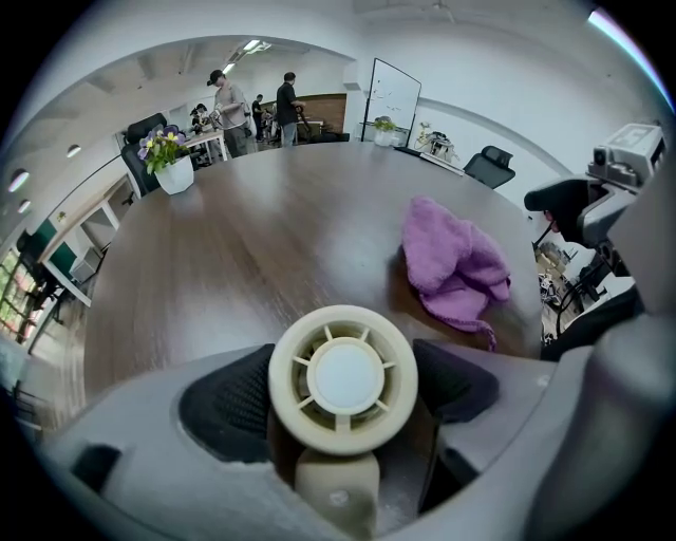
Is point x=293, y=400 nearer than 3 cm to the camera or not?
No.
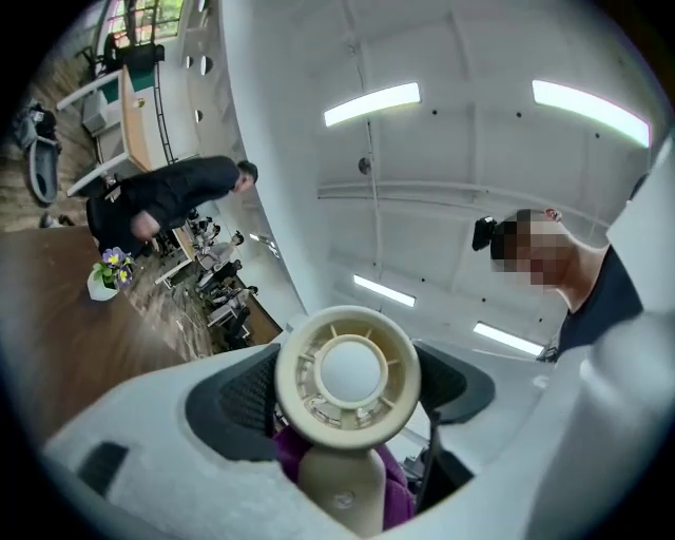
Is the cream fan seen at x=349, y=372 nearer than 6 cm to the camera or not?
No.
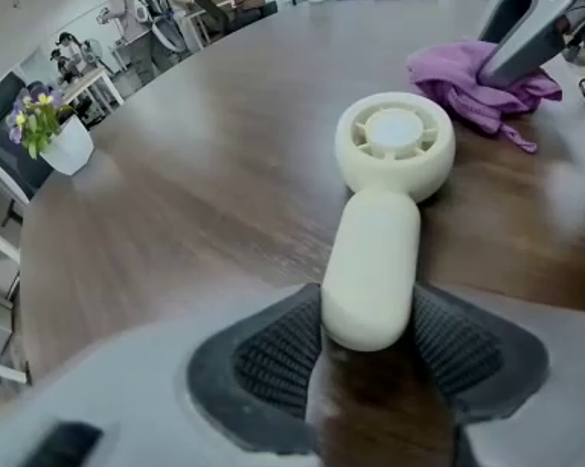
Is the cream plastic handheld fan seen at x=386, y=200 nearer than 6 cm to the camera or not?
No.
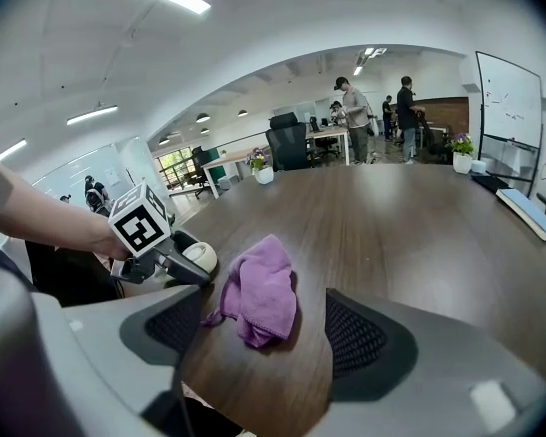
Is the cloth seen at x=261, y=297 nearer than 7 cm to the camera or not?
No.
